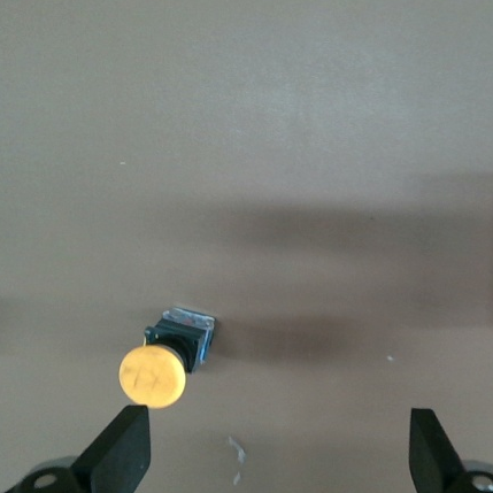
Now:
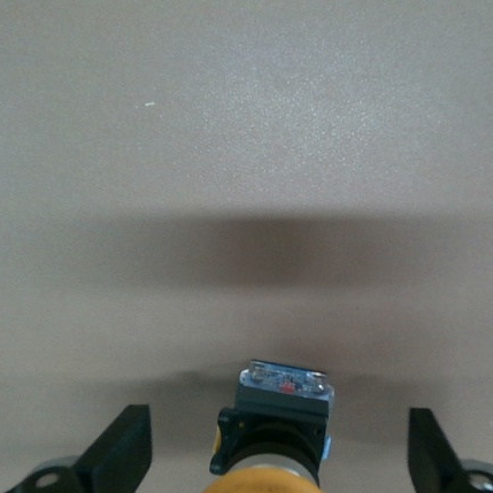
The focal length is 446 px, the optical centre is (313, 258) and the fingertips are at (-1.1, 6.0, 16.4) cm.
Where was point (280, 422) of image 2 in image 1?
[176, 336]
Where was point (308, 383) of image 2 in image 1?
[200, 320]
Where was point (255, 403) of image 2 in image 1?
[166, 327]
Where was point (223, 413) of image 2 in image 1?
[147, 328]
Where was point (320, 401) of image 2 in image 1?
[202, 330]
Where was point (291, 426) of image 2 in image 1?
[180, 338]
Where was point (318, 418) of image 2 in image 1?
[197, 337]
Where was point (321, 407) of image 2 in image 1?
[201, 333]
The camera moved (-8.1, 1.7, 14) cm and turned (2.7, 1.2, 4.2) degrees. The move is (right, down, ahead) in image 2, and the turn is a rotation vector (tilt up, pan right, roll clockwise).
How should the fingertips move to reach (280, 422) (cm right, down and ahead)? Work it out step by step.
Match in image 1: (176, 336)
Lens distortion: small
With the camera's turn undone = (176, 336) rotated by (-2.7, -1.2, -4.2) degrees = (171, 369)
Parallax in x = 171 - 280 = -109 px
Pixels from centre = 171 - 313 = -142 px
Depth = (focal length × move right - pixels from centre × move ahead) / parallax = (446 × (-8.1) - (-142) × 14) / (-109) = (-3612.6 - (-1988)) / (-109) = -1624.6 / (-109) = 14.9 cm
Right of the camera = (x - centre x) × depth / focal length = (280 - 313) × 14.9 / 446 = -1.1 cm
Down from the camera = (y - centre y) × depth / focal length = (422 - 258) × 14.9 / 446 = 5.5 cm
From the fingertips = (right, down, depth) - fingertips = (-1.1, 5.5, 14.9) - (-1.1, 6.0, 16.4) = (0.0, -0.5, -1.5) cm
Between the fingers? yes
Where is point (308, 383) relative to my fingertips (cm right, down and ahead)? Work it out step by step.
Match in image 1: (200, 320)
Lens distortion: small
With the camera's turn undone = (200, 320) rotated by (-2.7, -1.2, -4.2) degrees = (195, 351)
Parallax in x = 195 - 308 = -113 px
Pixels from centre = 195 - 313 = -118 px
Depth = (focal length × move right - pixels from centre × move ahead) / parallax = (446 × (-8.1) - (-118) × 14) / (-113) = (-3612.6 - (-1652)) / (-113) = -1960.6 / (-113) = 17.4 cm
Right of the camera = (x - centre x) × depth / focal length = (308 - 313) × 17.4 / 446 = -0.2 cm
Down from the camera = (y - centre y) × depth / focal length = (383 - 258) × 17.4 / 446 = 4.9 cm
From the fingertips = (right, down, depth) - fingertips = (-0.2, 4.9, 17.4) - (-1.1, 6.0, 16.4) = (0.9, -1.1, 1.0) cm
Between the fingers? maybe
